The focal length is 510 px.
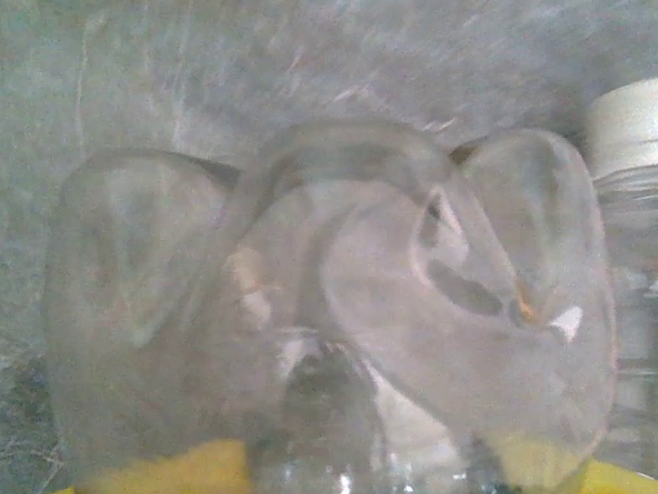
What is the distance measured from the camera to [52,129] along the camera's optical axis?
0.104m

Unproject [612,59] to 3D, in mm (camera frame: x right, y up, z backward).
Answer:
(85, 56, -149)

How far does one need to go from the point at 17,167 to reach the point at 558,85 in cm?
13.6

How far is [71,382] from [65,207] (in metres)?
0.035

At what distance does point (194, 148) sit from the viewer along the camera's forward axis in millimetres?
112

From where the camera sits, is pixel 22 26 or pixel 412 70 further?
pixel 412 70

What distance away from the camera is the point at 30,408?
102 millimetres

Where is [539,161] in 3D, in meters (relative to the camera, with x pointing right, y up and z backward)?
(0.058, 0.024, -0.139)

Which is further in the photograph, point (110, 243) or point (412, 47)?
point (412, 47)

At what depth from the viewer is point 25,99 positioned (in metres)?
0.102

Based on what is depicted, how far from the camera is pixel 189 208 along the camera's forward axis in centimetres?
11.1

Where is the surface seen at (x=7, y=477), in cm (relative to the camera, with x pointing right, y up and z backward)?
(-6.4, -4.6, -10.1)

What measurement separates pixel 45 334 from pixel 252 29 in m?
0.078

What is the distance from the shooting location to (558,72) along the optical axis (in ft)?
0.469

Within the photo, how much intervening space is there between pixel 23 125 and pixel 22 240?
0.022m

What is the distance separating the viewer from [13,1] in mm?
102

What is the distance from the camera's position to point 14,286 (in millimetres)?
102

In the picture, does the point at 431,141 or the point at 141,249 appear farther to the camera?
the point at 431,141

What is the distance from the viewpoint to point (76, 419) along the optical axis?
10.1cm

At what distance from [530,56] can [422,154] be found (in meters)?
0.045

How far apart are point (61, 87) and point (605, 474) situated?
4.66 inches
